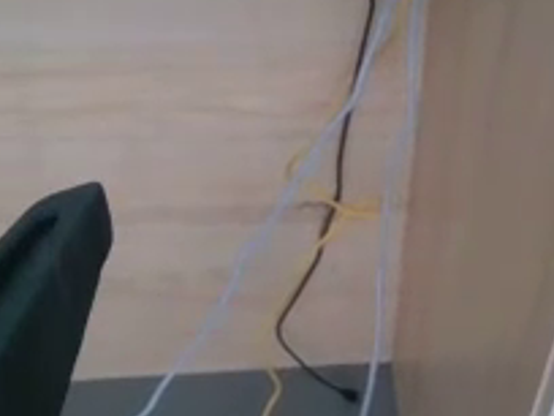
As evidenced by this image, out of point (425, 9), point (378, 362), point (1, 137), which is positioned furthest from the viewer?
point (378, 362)

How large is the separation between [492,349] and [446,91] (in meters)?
0.246

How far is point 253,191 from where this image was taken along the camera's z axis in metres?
1.039

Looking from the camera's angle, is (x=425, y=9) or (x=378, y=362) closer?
(x=425, y=9)

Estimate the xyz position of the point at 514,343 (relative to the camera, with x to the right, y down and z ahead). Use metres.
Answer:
(0.159, 0.092, 0.577)

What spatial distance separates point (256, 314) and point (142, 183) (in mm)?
255

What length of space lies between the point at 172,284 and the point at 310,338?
0.671 feet

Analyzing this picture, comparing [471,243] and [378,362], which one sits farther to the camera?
[378,362]

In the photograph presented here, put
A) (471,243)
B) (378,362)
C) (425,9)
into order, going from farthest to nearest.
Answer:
(378,362)
(425,9)
(471,243)

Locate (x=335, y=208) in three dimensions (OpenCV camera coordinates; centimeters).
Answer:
(7.0, 0.3, 104.7)

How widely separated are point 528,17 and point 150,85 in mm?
501

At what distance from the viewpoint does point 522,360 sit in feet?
1.846

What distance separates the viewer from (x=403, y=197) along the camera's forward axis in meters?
1.028

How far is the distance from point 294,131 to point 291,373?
0.412 meters

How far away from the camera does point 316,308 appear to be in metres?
1.171

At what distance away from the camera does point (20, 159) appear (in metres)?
1.013

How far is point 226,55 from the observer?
0.914m

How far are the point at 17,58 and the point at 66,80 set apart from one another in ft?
0.162

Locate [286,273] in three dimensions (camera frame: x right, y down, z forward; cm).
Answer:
(1.4, 8.6, 112.7)

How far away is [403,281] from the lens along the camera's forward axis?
1.062 m

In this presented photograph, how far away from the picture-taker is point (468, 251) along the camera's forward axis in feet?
2.331

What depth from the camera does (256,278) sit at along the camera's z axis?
3.728 feet
